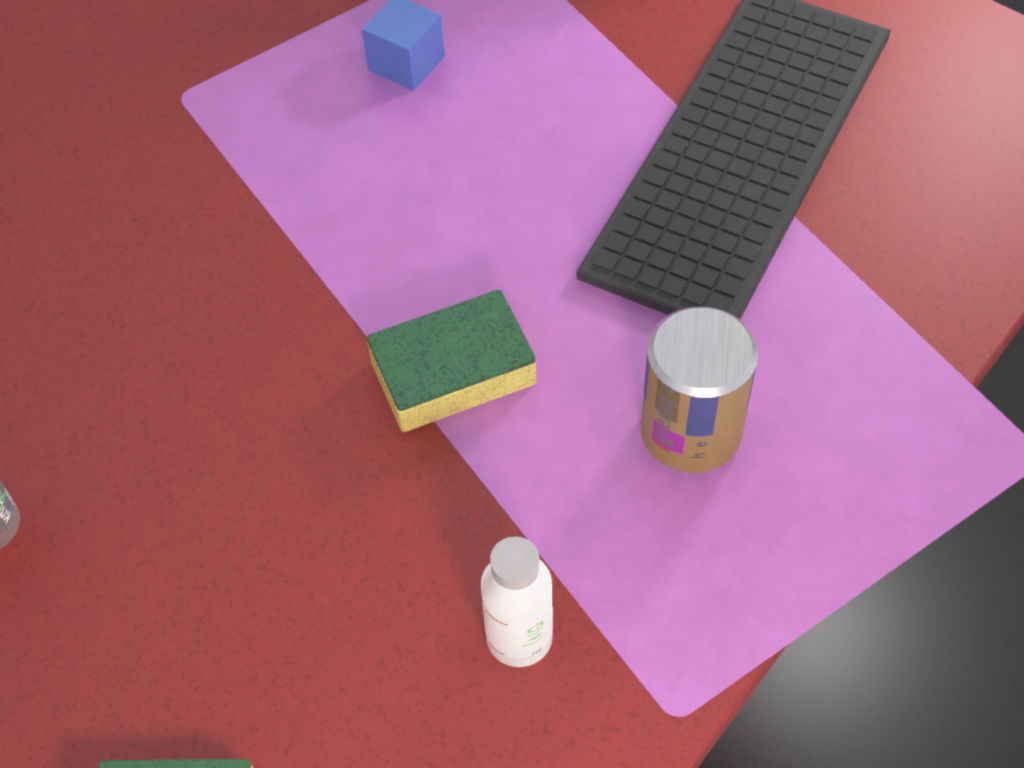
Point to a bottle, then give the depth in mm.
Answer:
(517,603), 910 mm

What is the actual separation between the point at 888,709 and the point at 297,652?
1017 mm

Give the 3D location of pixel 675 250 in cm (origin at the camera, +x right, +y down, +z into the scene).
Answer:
(12.8, -10.4, 115.0)

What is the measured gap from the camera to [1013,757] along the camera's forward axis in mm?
1749

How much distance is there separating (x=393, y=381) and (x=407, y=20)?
1.176 ft

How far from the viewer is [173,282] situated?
1.169 m

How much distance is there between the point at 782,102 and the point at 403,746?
2.039 ft

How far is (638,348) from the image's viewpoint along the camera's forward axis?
1.121 m

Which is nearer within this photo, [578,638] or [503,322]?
[578,638]

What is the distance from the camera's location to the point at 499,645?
3.160 feet

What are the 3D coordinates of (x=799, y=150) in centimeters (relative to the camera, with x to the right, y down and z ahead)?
(23.5, -19.1, 120.3)

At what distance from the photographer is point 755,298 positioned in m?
1.144

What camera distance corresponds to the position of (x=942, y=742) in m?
1.761

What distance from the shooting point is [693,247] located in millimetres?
1151

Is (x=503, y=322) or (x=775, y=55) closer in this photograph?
(x=503, y=322)

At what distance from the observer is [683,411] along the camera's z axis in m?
0.990

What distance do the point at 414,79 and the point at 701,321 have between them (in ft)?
1.331

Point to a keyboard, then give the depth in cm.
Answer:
[735, 159], 119.9 cm

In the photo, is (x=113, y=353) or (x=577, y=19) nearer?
(x=113, y=353)
